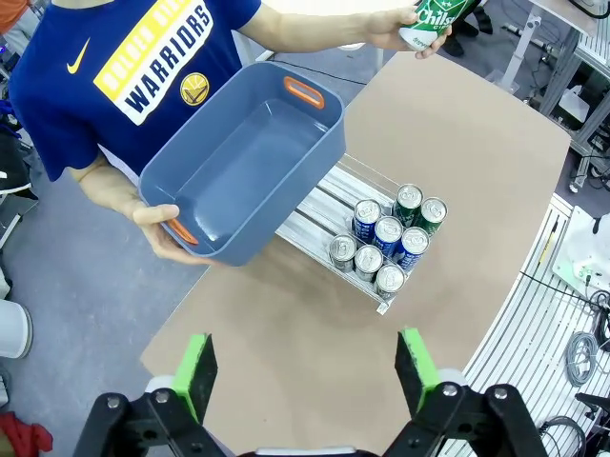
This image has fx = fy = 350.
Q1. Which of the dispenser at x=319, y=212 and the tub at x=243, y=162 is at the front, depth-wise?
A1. the tub

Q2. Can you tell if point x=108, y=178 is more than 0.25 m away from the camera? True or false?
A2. true

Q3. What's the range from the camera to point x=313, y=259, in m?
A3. 0.758 m

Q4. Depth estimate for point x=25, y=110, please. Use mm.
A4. 416 mm

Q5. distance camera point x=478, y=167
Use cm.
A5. 77.9 cm

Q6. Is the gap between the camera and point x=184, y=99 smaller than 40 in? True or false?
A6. true

